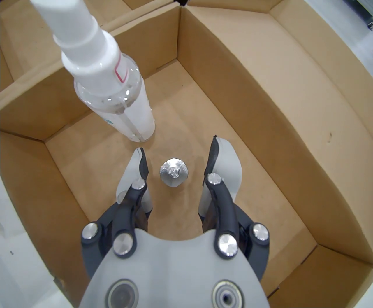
the white cap at pixel [90, 52] or the surface at [250, 46] in front: white cap at pixel [90, 52]
the surface at [296, 73] depth (centimeters): 15.6
more distant: the surface at [275, 223] or the surface at [127, 119]: surface at [275, 223]
Euclidean distance the white cap at pixel [90, 52] to the surface at [275, 223] (centimeters): 22.7
